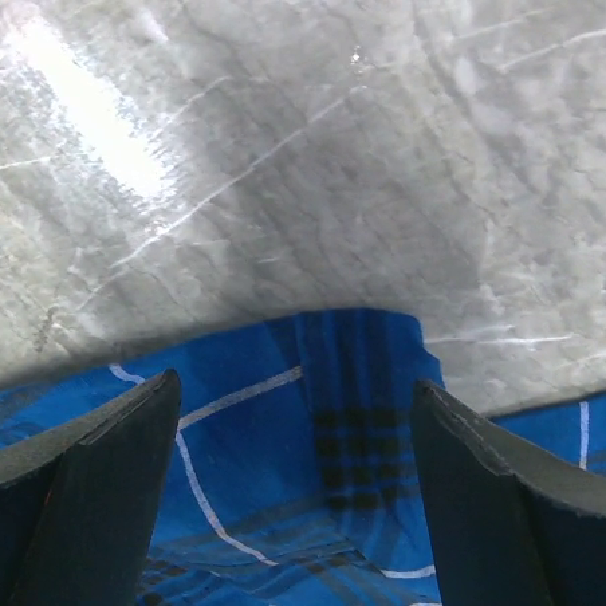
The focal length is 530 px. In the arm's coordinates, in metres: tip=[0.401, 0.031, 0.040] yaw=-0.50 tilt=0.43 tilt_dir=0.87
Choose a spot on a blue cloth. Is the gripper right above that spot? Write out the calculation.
Blue cloth: pixel (291, 536)
Where the gripper would land: (290, 344)
Gap right in the picture: about -0.001 m
Gap up in the picture: about -0.072 m
Picture right, in the arm's axes = (cos(yaw), sin(yaw)) = (cos(-0.50), sin(-0.50)) = (0.878, -0.479)
Picture up, in the arm's axes = (-sin(yaw), cos(yaw)) = (0.479, 0.878)
Move = gap right * picture right + gap up * picture up = -0.001 * (0.878, -0.479) + (-0.072) * (0.479, 0.878) = (-0.035, -0.063) m
Target = tip + move = (0.401, 0.031) + (-0.035, -0.063) = (0.366, -0.032) m
Length of the move = sqrt((-0.035)^2 + (-0.063)^2) = 0.072 m
Lined up (within 0.02 m)? 0.072 >= 0.02, so no
